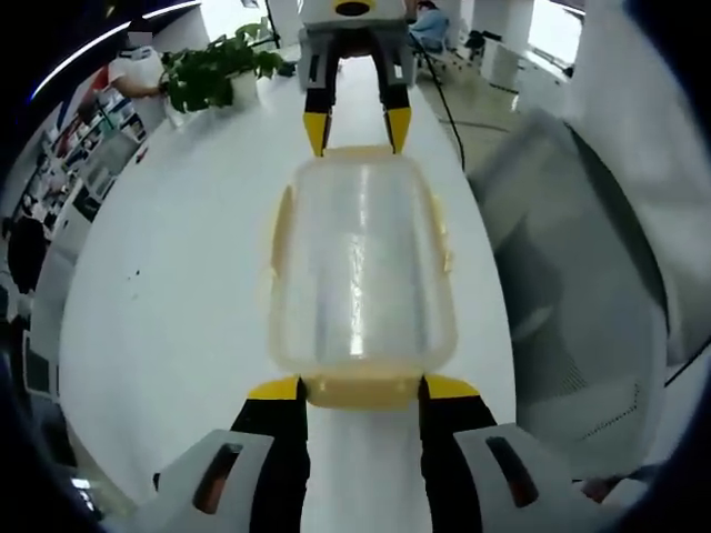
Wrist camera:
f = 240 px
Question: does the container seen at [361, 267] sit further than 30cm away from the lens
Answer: No.

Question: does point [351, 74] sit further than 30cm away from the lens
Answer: Yes.

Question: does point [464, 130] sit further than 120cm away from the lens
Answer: Yes.

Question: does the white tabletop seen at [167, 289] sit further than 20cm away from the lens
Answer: Yes.

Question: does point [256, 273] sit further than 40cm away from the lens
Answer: No.

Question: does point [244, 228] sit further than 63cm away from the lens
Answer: No.

